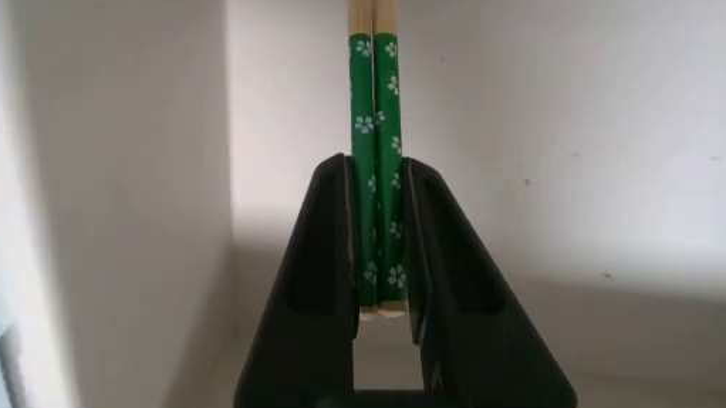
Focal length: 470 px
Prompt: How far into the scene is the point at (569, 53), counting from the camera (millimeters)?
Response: Around 222mm.

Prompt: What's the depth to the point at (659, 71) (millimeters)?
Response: 222mm, roughly.

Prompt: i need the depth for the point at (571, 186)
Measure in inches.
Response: 9.7in from the camera.

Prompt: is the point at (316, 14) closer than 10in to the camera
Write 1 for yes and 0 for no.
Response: 1

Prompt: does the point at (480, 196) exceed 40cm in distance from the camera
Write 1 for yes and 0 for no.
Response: 0

